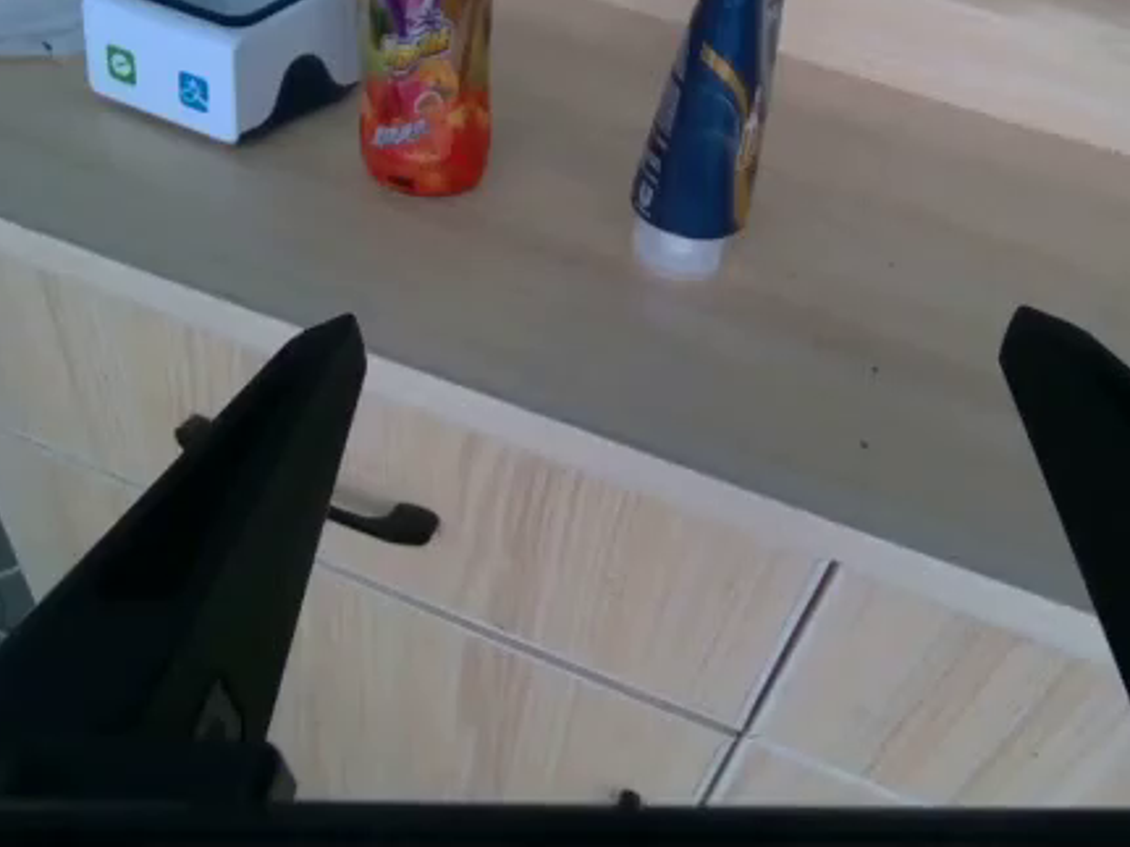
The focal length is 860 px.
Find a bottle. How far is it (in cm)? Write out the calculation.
Position in the image: (428, 35)
Edges: (371, 48), (489, 50)
Span in pixels = √((489 - 371)² + (50 - 48)²) = 118 px
True span ≈ 5.5 cm
Distance from the camera = focal length · true span / span in pixels = 860 · 5.5 / 118 = 40.1 cm
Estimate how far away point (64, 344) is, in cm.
39.3
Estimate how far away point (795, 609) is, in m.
0.34
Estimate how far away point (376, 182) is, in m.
0.44
